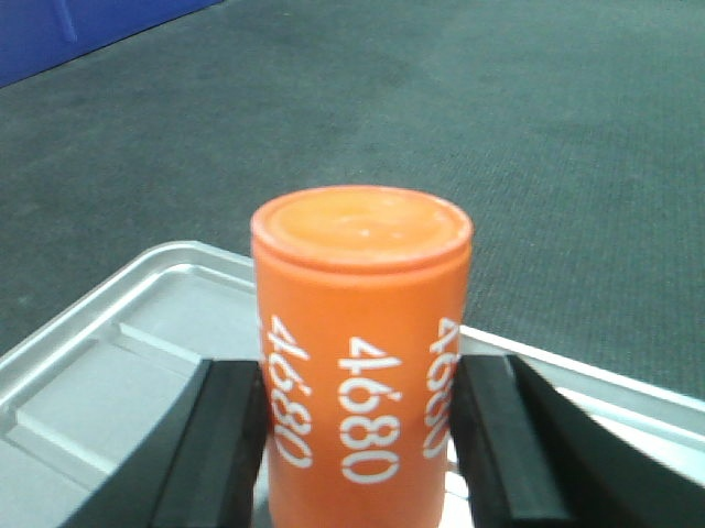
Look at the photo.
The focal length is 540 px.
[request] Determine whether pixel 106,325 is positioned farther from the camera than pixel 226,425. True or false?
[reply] true
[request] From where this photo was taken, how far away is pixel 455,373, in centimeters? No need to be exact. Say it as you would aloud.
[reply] eleven centimetres
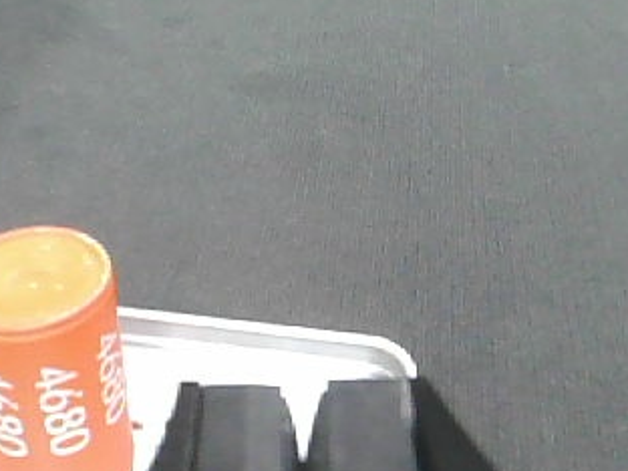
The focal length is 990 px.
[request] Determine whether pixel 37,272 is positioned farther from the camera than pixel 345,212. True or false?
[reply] false
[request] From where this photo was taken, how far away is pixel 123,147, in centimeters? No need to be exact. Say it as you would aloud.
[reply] forty-eight centimetres
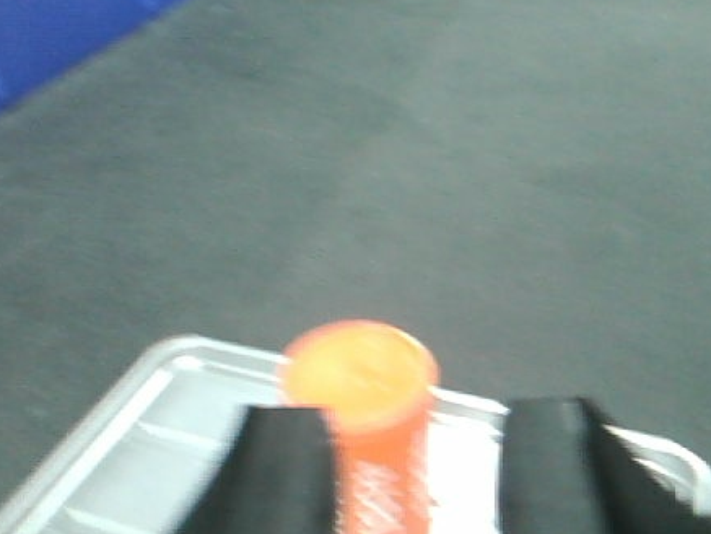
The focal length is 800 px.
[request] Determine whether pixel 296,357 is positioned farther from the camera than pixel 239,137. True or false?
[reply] false
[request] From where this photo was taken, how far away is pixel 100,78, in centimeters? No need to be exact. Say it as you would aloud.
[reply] sixty-four centimetres
